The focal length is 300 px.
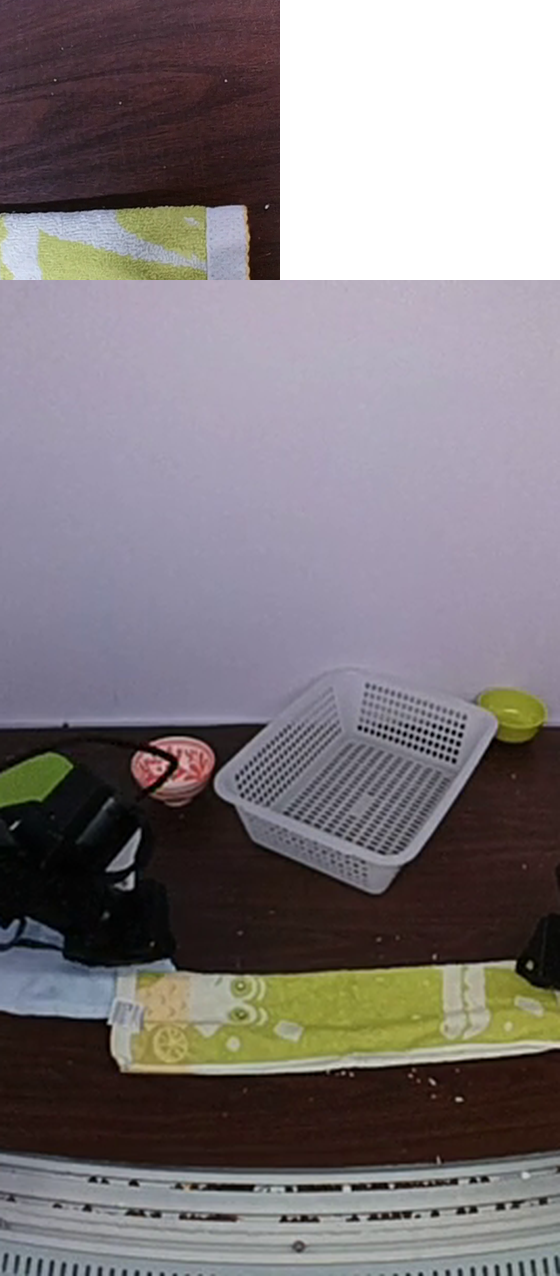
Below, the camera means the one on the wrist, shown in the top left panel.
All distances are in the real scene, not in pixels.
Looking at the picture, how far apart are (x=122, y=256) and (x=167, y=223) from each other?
23 millimetres

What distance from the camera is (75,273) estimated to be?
11.9cm

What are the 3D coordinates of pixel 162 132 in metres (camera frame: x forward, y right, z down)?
(0.127, 0.010, -0.003)

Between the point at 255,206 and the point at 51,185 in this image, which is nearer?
the point at 255,206

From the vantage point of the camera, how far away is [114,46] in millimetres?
136

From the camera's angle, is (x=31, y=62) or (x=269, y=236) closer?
(x=269, y=236)

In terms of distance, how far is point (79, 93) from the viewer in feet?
0.45

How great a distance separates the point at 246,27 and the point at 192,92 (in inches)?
1.58

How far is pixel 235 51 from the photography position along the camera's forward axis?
0.404 ft

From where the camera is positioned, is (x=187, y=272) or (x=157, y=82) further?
(x=157, y=82)

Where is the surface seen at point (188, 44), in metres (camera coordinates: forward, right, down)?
(0.128, 0.022, -0.042)

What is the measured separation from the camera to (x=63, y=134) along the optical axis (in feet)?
0.45

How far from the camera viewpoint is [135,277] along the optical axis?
0.11m

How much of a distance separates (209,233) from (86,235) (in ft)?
0.16

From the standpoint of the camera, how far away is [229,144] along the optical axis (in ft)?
0.40

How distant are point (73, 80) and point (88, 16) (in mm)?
35

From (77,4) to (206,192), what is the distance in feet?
0.36

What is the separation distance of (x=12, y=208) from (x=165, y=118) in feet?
0.29

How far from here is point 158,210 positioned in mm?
114

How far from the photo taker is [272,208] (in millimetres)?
114

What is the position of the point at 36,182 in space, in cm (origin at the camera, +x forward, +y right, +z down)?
(13.8, -5.0, 2.1)
